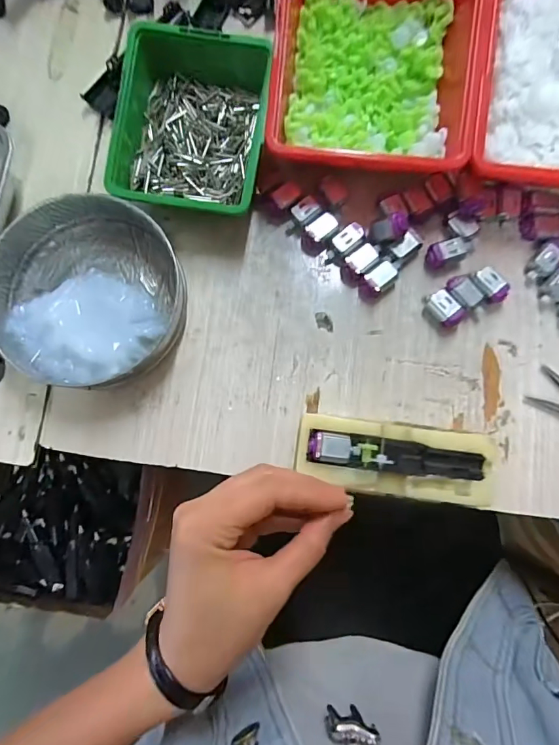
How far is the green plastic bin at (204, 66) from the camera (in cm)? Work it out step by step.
Opposite edges: (204, 30), (177, 208)
True size ≈ 13.9 cm
Apparent size = √((204 − 177)² + (208 − 30)²) = 180 px
Focal length ≈ 430 px
Distance = focal length × true size / apparent size = 430 × 13.9 / 180 = 33.2 cm
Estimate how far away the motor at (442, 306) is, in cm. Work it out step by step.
Opposite edges: (429, 295), (457, 324)
True size ≈ 3.2 cm
Apparent size = √((457 − 429)² + (324 − 295)²) = 40 px
Distance = focal length × true size / apparent size = 430 × 3.2 / 40 = 34.4 cm
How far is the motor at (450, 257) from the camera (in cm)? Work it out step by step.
Opposite edges: (424, 262), (471, 247)
True size ≈ 3.9 cm
Apparent size = √((471 − 424)² + (262 − 247)²) = 49 px
Distance = focal length × true size / apparent size = 430 × 3.9 / 49 = 34.2 cm
